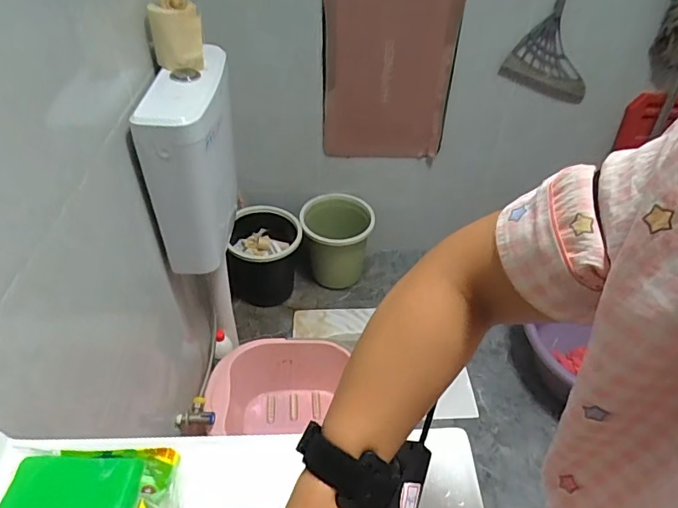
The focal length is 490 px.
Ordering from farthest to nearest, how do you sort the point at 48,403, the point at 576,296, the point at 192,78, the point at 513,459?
the point at 513,459, the point at 48,403, the point at 192,78, the point at 576,296

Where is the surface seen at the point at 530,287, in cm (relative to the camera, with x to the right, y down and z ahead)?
(10.5, 1.9, 26.3)

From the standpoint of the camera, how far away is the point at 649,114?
1.44 metres

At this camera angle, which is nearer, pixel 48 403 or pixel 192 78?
pixel 192 78

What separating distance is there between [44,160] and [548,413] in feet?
4.40

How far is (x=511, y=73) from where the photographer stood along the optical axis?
4.294 feet

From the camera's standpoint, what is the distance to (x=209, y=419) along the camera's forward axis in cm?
111.9

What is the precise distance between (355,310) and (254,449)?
1.23m

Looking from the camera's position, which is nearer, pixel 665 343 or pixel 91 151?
pixel 665 343

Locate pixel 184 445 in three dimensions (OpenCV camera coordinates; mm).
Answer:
(-148, 184, 480)

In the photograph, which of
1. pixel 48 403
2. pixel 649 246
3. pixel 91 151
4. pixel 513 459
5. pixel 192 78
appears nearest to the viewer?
pixel 649 246

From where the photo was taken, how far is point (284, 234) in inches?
68.11

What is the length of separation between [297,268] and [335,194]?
0.30m

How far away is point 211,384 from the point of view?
1337 mm

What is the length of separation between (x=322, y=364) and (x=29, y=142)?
0.88 m

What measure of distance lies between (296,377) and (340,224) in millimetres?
536

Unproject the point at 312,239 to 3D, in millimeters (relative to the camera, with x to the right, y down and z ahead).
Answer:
(-83, -46, 1573)

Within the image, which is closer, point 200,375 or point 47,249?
point 47,249

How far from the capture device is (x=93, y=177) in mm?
926

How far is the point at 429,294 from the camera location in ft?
1.00

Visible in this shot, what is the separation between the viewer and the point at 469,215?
1.75m

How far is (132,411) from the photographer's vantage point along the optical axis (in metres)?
1.27

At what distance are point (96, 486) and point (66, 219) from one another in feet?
2.21
